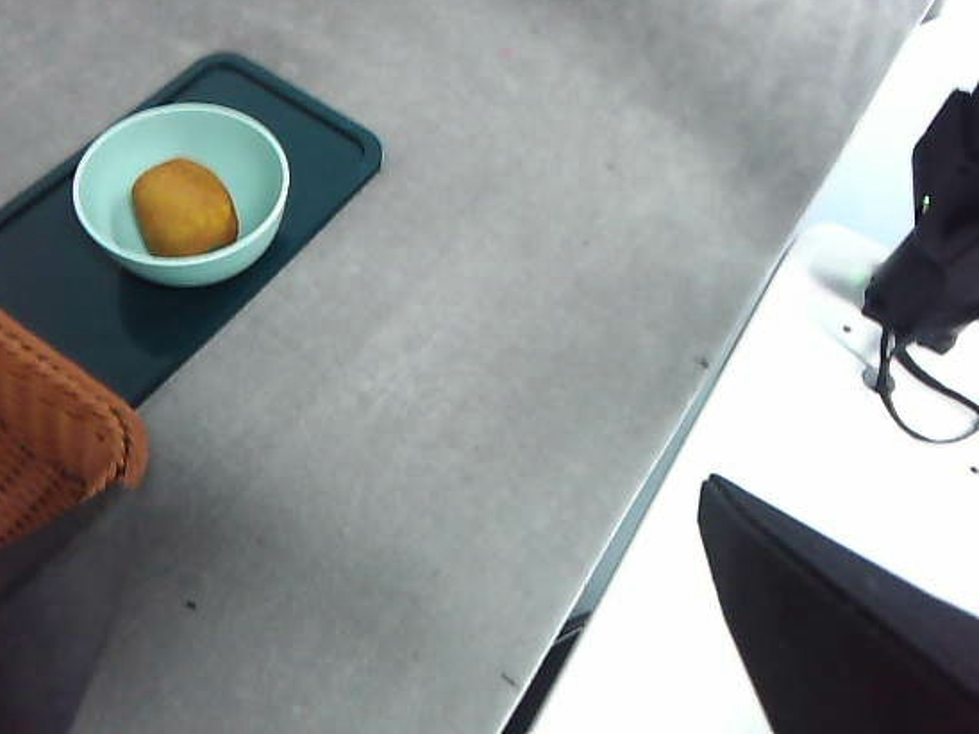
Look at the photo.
How far does the TCP still need to travel forward to reach the level of the bowl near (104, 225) (centimeters)? Use a full sentence.
=> Counting only the direction the gripper points, the bowl is ahead of the jaw tips by 37 centimeters.
Does the golden fruit sit on the left-hand side of the gripper in this picture?
=> Yes
How far should the end effector advance along its axis to be level with the golden fruit (centimeters)? Use a full sentence.
=> The forward distance from the fingertips along the approach axis to the golden fruit is 36 centimeters.
Sideways adjustment for the bowl (centimeters)? Use a full sentence.
=> The lateral move that lines the hand up with the bowl is 19 centimeters to the left.
